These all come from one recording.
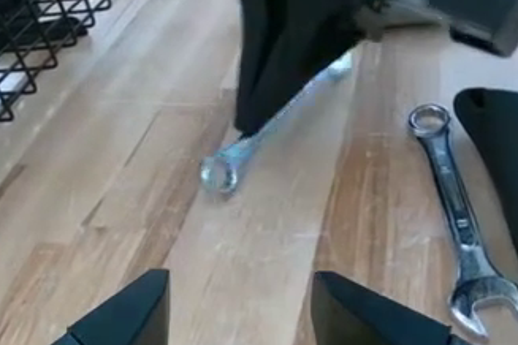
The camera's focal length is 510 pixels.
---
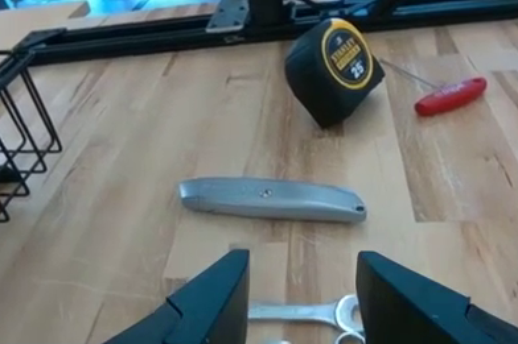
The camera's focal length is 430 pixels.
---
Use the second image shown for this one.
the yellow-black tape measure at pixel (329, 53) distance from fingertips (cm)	30
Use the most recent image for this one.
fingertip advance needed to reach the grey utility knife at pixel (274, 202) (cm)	20
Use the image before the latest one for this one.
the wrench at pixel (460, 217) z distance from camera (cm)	20
